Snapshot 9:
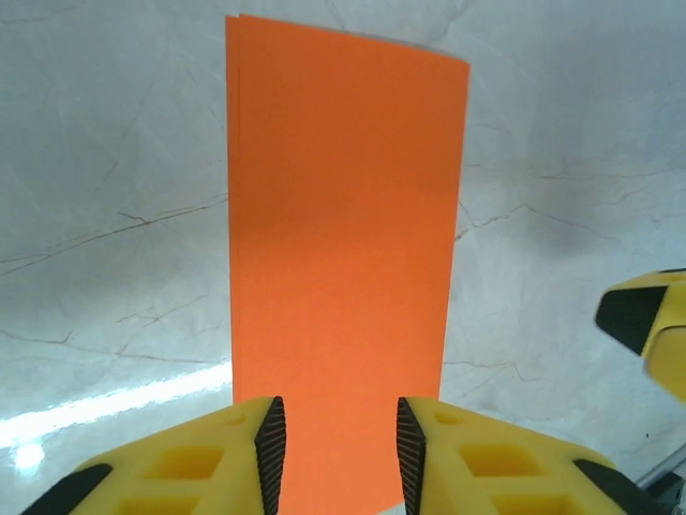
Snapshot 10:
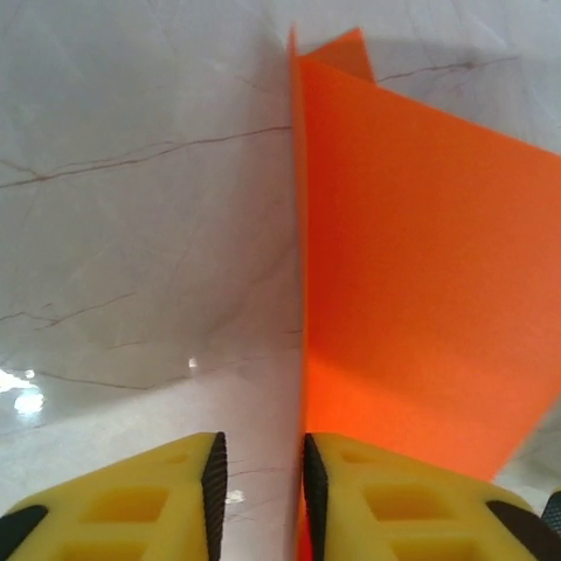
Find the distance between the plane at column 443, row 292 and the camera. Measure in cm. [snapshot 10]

Estimated at 12.0 centimeters.

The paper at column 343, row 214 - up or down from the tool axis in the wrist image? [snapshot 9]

Up, toward the paper at column 343, row 214.

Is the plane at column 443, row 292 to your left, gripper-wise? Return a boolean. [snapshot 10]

false

